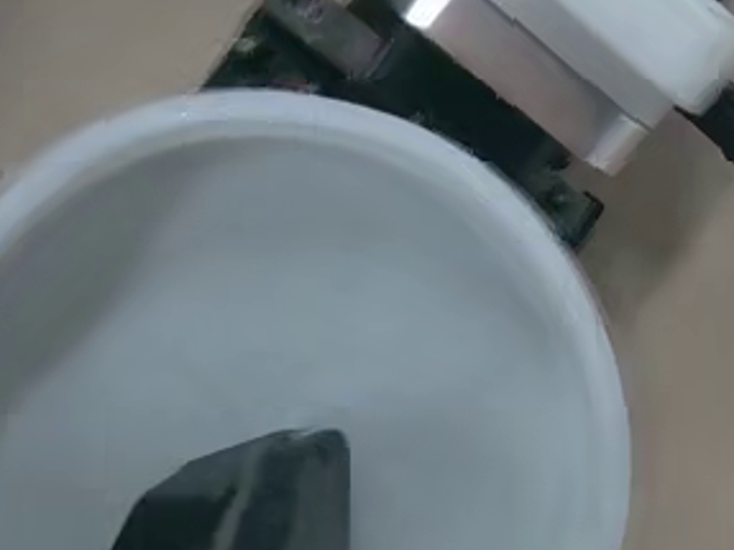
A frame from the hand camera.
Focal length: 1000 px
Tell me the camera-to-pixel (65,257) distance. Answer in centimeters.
9.4
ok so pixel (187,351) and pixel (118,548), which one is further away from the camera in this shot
pixel (187,351)
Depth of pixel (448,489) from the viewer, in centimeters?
9.9
